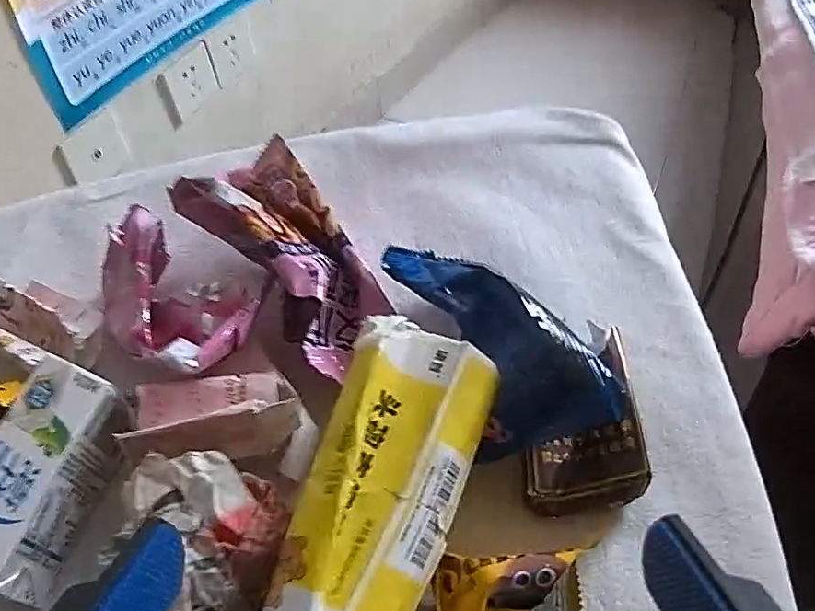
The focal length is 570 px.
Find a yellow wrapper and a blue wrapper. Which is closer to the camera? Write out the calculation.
Yellow wrapper: at (379, 497), depth ≈ 17.1 cm
Blue wrapper: at (558, 388), depth ≈ 20.8 cm
Comparison: 17.1 < 20.8
Answer: yellow wrapper
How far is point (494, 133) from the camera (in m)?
0.352
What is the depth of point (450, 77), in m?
1.227
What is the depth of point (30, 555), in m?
0.192
